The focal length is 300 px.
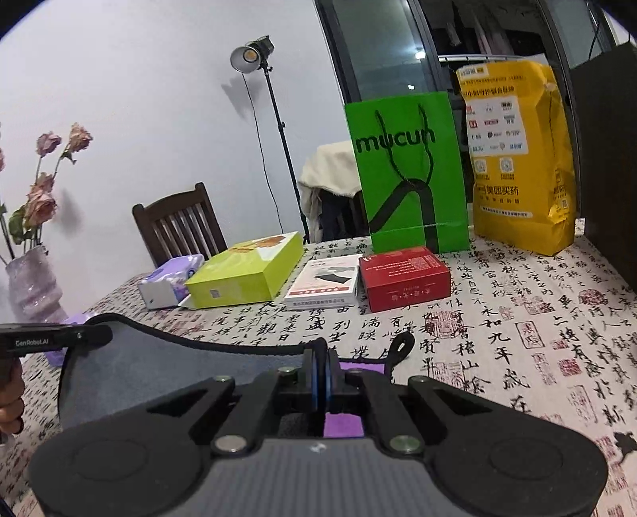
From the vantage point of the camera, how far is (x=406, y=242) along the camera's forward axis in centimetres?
48.3

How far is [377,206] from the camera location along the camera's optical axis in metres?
0.469

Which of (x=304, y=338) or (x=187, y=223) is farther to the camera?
(x=187, y=223)

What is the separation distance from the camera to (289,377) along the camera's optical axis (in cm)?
9.7

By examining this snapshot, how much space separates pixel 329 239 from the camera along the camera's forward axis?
4.628 ft

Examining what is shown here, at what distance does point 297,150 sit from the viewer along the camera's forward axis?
5.493 ft

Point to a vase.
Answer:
[34, 284]

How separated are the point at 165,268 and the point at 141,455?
58.9cm

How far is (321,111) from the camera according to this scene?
1650mm

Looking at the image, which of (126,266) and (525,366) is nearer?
(525,366)

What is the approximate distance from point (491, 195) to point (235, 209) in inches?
52.63

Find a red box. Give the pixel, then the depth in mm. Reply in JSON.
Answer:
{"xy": [404, 276], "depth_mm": 352}

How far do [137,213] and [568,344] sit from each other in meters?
1.174

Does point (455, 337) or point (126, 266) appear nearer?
point (455, 337)

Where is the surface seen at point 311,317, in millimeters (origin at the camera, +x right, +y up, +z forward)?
(-11, -40, 383)

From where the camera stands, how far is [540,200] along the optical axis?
34.4 cm

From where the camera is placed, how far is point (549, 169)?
320mm

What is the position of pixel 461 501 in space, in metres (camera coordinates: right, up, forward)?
(0.024, -0.037, 0.036)

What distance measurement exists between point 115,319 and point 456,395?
303 millimetres
